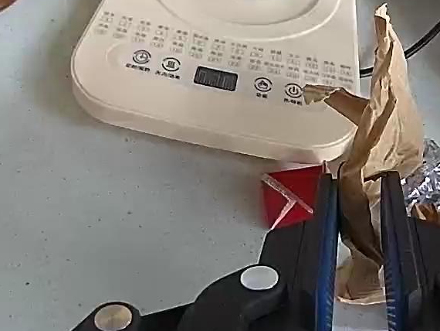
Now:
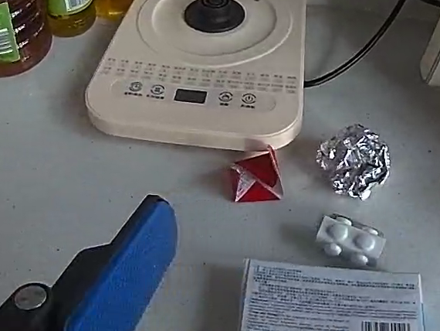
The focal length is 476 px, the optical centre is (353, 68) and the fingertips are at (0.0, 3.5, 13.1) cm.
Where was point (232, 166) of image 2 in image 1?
[264, 179]
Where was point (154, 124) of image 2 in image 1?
[163, 112]
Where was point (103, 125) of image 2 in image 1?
[94, 107]
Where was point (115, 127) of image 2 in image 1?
[110, 111]
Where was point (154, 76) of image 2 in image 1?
[167, 45]
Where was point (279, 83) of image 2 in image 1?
[330, 73]
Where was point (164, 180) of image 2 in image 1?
[173, 193]
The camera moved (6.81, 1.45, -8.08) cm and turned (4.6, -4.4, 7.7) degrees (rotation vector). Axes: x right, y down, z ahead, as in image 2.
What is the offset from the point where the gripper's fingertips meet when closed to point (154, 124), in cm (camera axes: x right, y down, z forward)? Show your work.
In image 1: (163, 112)
Lens distortion: too large to triangulate
Estimated depth ≈ 31.3 cm
Right of the camera ≈ -14.1 cm
Down from the camera ≈ 3.9 cm
Offset = (right, down, depth) - fingertips = (-14.1, 3.9, 31.3) - (0.0, 3.5, 13.1) = (-14.1, 0.4, 18.2) cm
If I closed now, would that point be between the fingertips? no
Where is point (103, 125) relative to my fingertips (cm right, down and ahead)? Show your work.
In image 1: (94, 107)
Lens distortion: significant, but it mostly cancels in the depth
Corrected for the turn = (94, 107) rotated by (-4.6, 4.4, -7.7) degrees = (146, 175)
Shift in y = 175 - 125 = 50 px
Pixels from centre = 175 - 68 = 107 px
Depth = (focal length × move down - pixels from centre × move ahead) / shift = (476 × 1.45 - 107 × (-8.08)) / 50 = (690.2 - (-864.56)) / 50 = 1554.76 / 50 = 31.1 cm
Right of the camera ≈ -18.2 cm
Down from the camera ≈ 4.2 cm
Offset = (right, down, depth) - fingertips = (-18.2, 4.2, 31.1) - (0.0, 3.5, 13.1) = (-18.2, 0.7, 18.0) cm
If I closed now, would that point be between the fingertips? no
